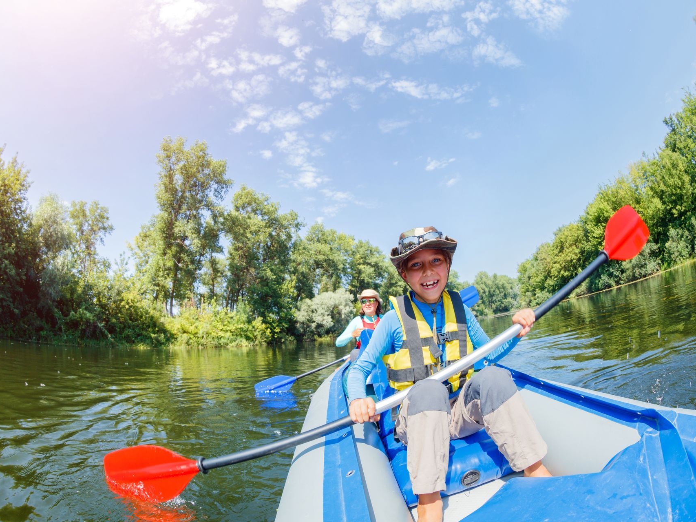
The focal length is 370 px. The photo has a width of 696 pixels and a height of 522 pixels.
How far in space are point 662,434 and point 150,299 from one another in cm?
2068

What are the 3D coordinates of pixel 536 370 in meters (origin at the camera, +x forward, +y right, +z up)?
(5.37, 2.65, -1.54)

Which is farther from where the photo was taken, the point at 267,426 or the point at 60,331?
the point at 60,331

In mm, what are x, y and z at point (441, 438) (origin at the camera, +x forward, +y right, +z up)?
(1519, 373, -715)

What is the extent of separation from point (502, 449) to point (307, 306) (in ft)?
78.3

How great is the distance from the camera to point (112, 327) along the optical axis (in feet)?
55.5

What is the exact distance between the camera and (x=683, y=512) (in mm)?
1047

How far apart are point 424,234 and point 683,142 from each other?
31510 mm

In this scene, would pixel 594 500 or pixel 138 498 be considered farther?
pixel 138 498

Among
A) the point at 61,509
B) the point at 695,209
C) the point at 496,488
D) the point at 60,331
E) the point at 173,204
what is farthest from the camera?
the point at 695,209

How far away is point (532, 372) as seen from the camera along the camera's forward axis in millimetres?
5299

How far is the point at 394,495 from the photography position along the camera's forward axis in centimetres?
160

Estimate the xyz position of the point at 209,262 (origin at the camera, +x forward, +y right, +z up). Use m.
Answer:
(21.57, -8.17, -0.10)

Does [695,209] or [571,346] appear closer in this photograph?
[571,346]

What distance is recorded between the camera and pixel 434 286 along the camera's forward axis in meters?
2.09

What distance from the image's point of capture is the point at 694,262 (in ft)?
70.4

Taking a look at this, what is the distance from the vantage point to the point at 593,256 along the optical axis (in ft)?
117

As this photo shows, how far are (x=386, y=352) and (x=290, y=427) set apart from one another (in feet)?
7.14

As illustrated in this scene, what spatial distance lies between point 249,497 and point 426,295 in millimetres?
1708

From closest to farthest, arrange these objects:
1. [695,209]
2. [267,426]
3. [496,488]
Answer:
1. [496,488]
2. [267,426]
3. [695,209]

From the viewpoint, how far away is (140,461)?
7.70 feet

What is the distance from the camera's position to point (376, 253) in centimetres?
3921

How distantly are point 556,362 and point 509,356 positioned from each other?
71.5 inches
